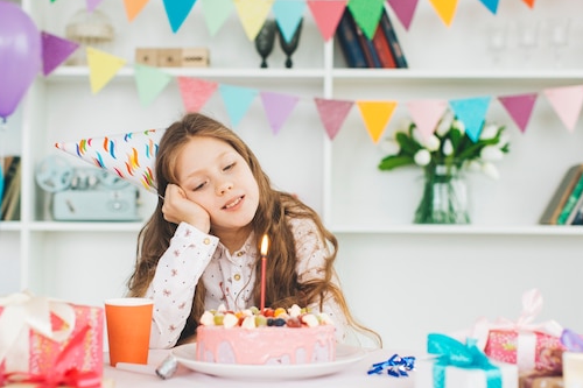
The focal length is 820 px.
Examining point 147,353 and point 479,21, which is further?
point 479,21

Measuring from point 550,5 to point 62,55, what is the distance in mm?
1772

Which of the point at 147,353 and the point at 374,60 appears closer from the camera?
the point at 147,353

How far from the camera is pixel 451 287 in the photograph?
121 inches

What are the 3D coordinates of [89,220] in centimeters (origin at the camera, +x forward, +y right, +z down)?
(284, -71, 9)

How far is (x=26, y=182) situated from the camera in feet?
9.06

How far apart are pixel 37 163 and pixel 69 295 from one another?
1.73ft

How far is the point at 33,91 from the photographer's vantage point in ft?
9.28

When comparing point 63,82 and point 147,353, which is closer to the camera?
point 147,353

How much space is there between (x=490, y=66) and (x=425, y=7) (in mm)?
325

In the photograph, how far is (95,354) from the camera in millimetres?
870

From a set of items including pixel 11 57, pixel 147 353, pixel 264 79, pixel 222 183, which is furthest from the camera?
pixel 264 79

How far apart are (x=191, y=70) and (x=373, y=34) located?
63 cm

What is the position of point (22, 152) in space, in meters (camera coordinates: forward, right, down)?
(2.77, -0.92, -0.14)

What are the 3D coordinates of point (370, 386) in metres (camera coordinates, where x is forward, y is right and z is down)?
(0.95, 0.09, 0.22)

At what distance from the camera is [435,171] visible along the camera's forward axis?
289 cm

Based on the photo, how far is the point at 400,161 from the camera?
2.96 m

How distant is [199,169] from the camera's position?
5.15ft

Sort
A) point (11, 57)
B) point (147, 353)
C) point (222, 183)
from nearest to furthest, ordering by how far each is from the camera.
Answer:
point (147, 353) → point (222, 183) → point (11, 57)

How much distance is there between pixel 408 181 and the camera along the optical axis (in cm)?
305

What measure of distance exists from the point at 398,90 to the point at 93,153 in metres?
1.77

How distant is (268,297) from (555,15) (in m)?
1.97

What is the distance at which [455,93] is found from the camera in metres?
3.04
